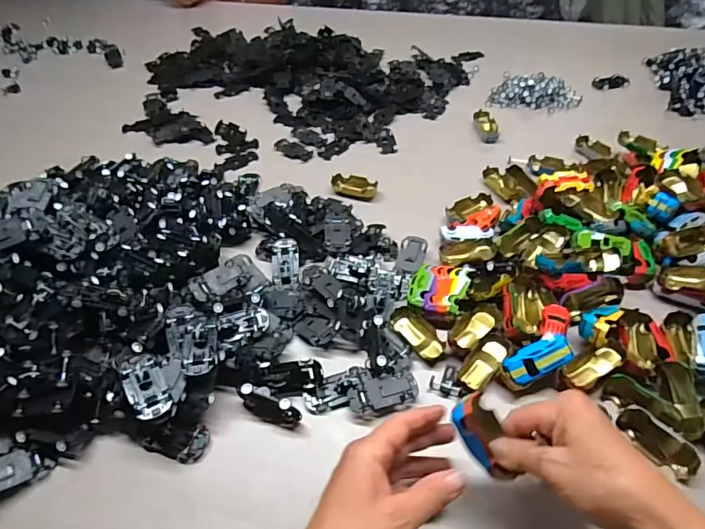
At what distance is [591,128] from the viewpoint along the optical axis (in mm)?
726

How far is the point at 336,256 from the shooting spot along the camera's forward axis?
0.541 m

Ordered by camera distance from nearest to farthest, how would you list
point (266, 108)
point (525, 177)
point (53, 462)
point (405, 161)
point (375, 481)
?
point (375, 481) < point (53, 462) < point (525, 177) < point (405, 161) < point (266, 108)

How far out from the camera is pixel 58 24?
42.68 inches

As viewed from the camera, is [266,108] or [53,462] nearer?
[53,462]

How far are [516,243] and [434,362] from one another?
19.2 cm

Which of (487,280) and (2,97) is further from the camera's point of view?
(2,97)

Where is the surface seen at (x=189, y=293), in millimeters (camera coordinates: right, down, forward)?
(-177, 32, 508)

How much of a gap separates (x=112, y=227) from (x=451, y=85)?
1.950 feet

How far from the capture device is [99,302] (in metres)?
0.447

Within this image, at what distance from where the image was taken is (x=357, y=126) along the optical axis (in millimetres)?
733

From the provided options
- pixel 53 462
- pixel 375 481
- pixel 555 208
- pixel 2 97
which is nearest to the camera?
pixel 375 481

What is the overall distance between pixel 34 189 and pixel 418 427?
0.496 m

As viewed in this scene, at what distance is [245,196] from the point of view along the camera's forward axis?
629 mm

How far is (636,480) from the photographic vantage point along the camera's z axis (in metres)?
0.266

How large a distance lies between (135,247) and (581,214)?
0.511 m

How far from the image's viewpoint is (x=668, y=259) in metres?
0.507

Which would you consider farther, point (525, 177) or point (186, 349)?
point (525, 177)

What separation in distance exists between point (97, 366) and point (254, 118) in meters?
0.476

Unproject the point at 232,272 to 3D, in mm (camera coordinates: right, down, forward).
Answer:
(-134, 9, 521)

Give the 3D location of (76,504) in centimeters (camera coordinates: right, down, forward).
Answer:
(-23.5, 20.6, 40.3)

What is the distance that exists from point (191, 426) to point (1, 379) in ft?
0.550

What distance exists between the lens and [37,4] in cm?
116.2
